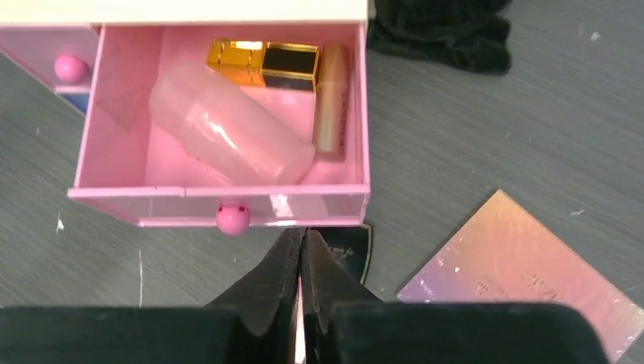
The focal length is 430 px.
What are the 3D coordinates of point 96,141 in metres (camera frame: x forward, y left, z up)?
(0.221, 0.120, 0.021)

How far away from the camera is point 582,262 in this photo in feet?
1.330

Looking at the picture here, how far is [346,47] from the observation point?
0.271 m

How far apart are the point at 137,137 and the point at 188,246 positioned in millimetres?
200

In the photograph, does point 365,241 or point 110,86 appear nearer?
point 110,86

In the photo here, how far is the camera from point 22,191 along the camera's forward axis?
1.509ft

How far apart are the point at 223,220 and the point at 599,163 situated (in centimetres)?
40.2

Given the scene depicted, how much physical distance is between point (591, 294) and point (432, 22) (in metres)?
0.301

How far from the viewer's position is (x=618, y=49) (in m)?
0.483

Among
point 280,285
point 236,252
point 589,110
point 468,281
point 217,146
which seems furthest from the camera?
point 589,110

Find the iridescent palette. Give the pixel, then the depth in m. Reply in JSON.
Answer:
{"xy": [525, 275], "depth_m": 0.403}

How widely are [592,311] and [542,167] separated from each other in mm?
145

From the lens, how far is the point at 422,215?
0.436 meters

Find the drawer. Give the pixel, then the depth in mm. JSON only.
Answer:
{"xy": [116, 156], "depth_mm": 237}

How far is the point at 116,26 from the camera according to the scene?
0.238 metres

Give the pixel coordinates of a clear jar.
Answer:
(230, 137)

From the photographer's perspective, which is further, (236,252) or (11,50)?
(236,252)

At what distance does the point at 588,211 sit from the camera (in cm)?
43.0

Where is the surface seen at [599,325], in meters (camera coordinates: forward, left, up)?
(0.384, -0.246, -0.128)

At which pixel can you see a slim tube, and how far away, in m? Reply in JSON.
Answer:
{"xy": [333, 104], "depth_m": 0.267}

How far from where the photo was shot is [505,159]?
0.450 metres
